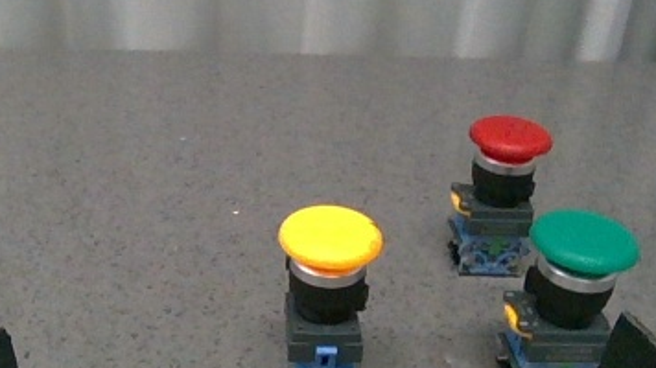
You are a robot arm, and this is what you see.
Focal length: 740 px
[request] Which way would a fan aimed from the red cap at (511, 140) at the yellow button at (330, 238) push the air, left or right as seen by the camera?
[reply] left
[request] Turn this picture upside down. Is the green button at (581, 241) then on the right or left of the yellow button at (330, 238)?
[reply] left
[request] Which half of the picture (right or left) would you mask so that the green button at (581, 241) disappears?
[reply] right
[request] Turn the image upside down: which of the green button at (581, 241) or the red cap at (511, 140) would now appear lower?
[reply] the red cap
[request] On which side of the red cap at (511, 140), left or right as the camera sees it, should a brace go so it doesn't tip when the gripper pushes it sideways?
[reply] right
[request] Turn the image a quarter turn anticlockwise: which of the yellow button at (330, 238) or the red cap at (511, 140) is then nearer the left-hand edge?
[reply] the red cap
